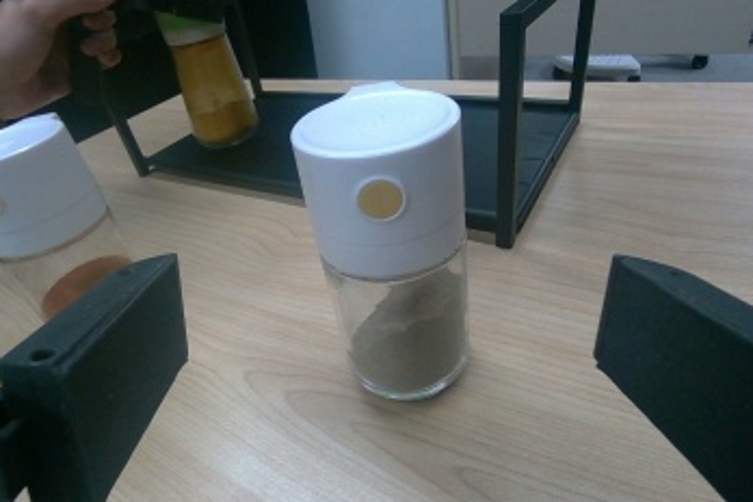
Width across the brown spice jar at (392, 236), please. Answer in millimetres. 56 mm
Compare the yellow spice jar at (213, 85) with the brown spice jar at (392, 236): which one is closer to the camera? the brown spice jar
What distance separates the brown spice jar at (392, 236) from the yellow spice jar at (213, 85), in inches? 13.3 in
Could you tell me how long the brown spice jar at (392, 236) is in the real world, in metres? 0.136 m
